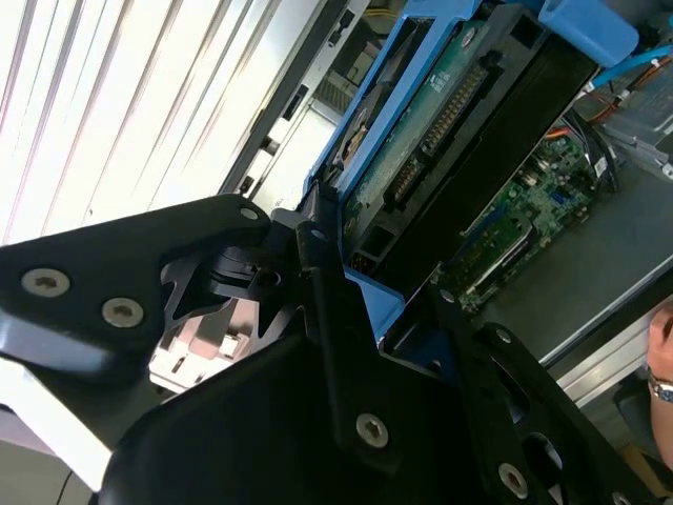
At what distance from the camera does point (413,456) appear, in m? 0.072m.
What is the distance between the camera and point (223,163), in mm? 482mm.
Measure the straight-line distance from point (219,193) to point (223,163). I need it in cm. 18.2cm.
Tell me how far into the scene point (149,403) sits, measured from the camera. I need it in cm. 6.9cm.
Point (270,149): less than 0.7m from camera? Yes.
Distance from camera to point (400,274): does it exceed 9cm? Yes.
